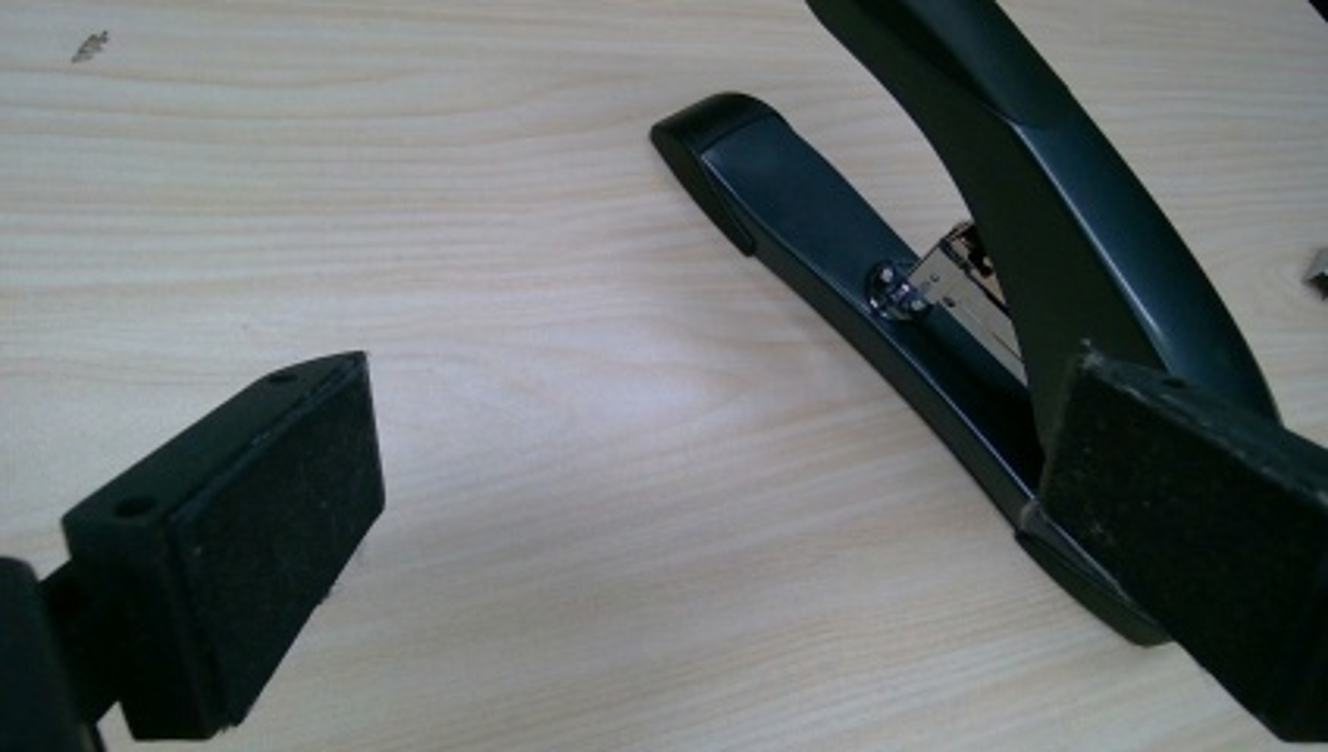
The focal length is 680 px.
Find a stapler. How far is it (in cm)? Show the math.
Pixel: (1047, 333)
Edge pixels: (961, 460), (1186, 246)
Size in the image = sqrt((1186 - 961)^2 + (460 - 246)^2) = 311 px
Real size ≈ 8.7 cm
Depth = focal length * real size / size in the image = 680 * 8.7 / 311 = 19.0 cm
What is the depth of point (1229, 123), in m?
0.372
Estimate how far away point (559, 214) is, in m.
0.230
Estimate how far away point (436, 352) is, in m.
0.197
